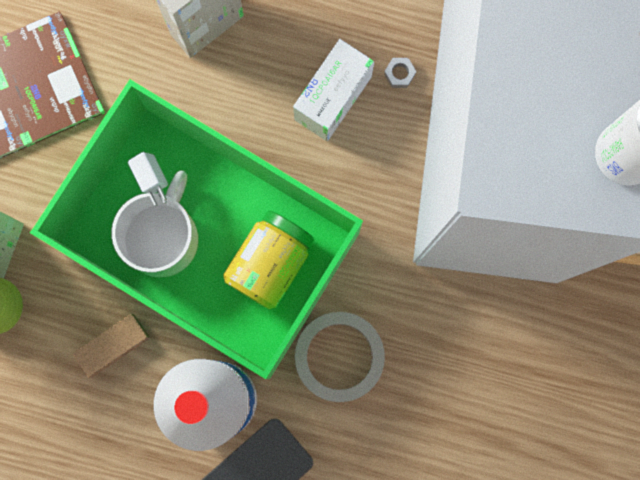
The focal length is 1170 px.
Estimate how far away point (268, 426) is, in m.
1.35
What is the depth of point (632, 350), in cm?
137.2
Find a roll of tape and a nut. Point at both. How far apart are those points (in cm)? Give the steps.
Roll of tape: pixel (373, 344), depth: about 134.8 cm
Nut: pixel (400, 63), depth: about 139.6 cm
Difference in the image plane: about 33.3 cm
Depth difference = 139.6 - 134.8 = 4.8 cm
Total distance = sqrt(difference in the image plane^2 + depth difference^2) = sqrt(33.3^2 + 4.8^2) = 33.6 cm
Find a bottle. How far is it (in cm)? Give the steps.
Location: (204, 403)
Edge pixels: (177, 366), (230, 437)
Size in the image = sqrt((230 - 177)^2 + (437 - 366)^2) = 89 px
Real size: about 8.5 cm
Distance from the camera = focal length * real size / size in the image = 1170 * 8.5 / 89 = 111.7 cm
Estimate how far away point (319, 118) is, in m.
1.33
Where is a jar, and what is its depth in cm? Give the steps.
Location: (269, 259)
Edge pixels: (247, 295), (292, 222)
Size in the image = sqrt((292 - 247)^2 + (295 - 222)^2) = 86 px
Real size: about 9.7 cm
Distance from the camera = focal length * real size / size in the image = 1170 * 9.7 / 86 = 132.0 cm
